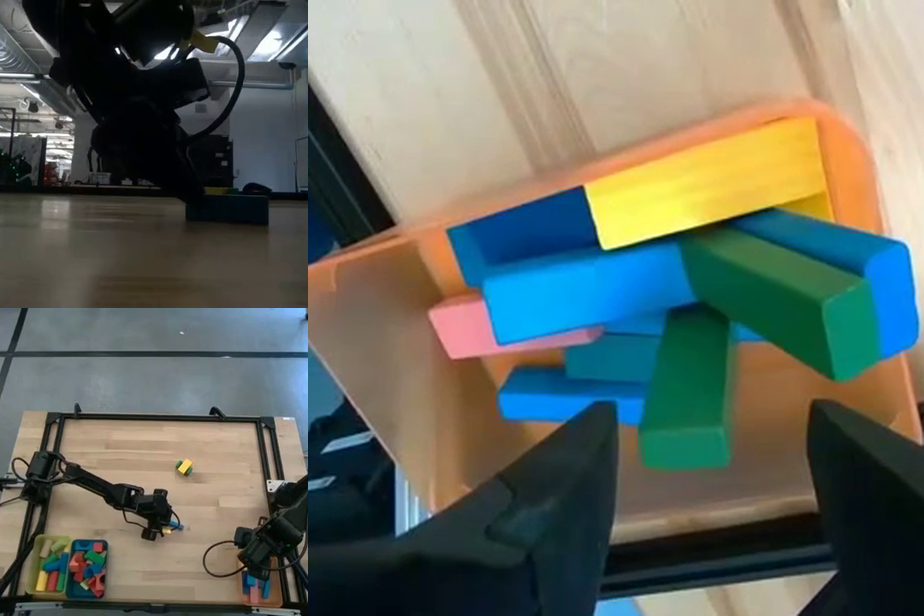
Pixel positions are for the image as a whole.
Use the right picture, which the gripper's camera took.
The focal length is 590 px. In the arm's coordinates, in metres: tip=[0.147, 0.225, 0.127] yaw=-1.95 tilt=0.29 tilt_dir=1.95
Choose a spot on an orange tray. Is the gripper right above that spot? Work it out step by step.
Orange tray: at (357, 312)
Going straight down, the gripper lands at: (748, 285)
Offset right in the image ≈ -0.138 m
Offset up in the image ≈ -0.034 m
Image right, in the arm's axes = (cos(yaw), sin(yaw)) = (cos(-1.95), sin(-1.95)) = (-0.370, -0.929)
Image up, in the arm's axes = (-sin(yaw), cos(yaw)) = (0.929, -0.370)
Move = offset right * image right + offset up * image up = -0.138 * (-0.370, -0.929) + (-0.034) * (0.929, -0.370) = (0.019, 0.141) m
Goal = tip + move = (0.147, 0.225) + (0.019, 0.141) = (0.166, 0.366) m
Distance to move = sqrt(0.019^2 + 0.141^2) = 0.142 m
Lined up (within 0.02 m)? 0.142 >= 0.02, so no
